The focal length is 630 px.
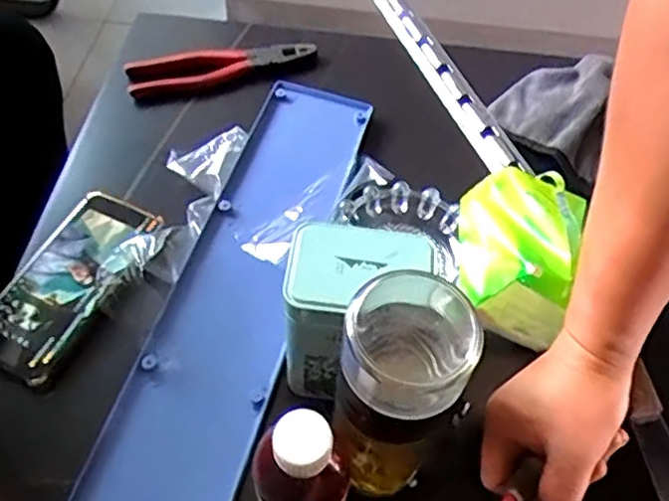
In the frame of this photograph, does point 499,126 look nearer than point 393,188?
No

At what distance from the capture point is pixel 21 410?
19.04 inches

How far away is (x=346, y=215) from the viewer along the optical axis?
1.799 feet

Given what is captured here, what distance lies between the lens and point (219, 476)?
479 millimetres

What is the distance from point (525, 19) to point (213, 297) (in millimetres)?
841

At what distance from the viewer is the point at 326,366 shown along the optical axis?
1.394 feet

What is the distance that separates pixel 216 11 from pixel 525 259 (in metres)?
2.597

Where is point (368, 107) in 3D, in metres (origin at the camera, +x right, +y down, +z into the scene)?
(0.035, -0.146, 0.643)

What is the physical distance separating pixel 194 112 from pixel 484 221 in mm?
331

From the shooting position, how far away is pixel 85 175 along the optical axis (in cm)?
65.9

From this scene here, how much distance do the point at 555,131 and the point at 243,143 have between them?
0.302 metres

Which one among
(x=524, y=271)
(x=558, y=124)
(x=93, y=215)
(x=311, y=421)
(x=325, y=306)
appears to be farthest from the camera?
(x=558, y=124)

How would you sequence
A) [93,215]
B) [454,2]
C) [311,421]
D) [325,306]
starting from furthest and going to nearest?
1. [454,2]
2. [93,215]
3. [325,306]
4. [311,421]

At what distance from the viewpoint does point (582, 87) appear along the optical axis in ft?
2.042

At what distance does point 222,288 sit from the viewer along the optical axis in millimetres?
504

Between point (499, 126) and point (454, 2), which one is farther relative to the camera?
point (454, 2)

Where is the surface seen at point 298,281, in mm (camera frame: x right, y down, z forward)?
(-21, 18, 369)

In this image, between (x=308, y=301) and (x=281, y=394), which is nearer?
(x=308, y=301)

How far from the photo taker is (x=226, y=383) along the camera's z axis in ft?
1.624

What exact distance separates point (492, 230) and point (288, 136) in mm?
235

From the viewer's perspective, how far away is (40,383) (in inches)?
18.37

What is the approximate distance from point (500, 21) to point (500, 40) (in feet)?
0.103

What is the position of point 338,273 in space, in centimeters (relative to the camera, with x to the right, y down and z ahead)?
(0.3, 1.4, 37.6)
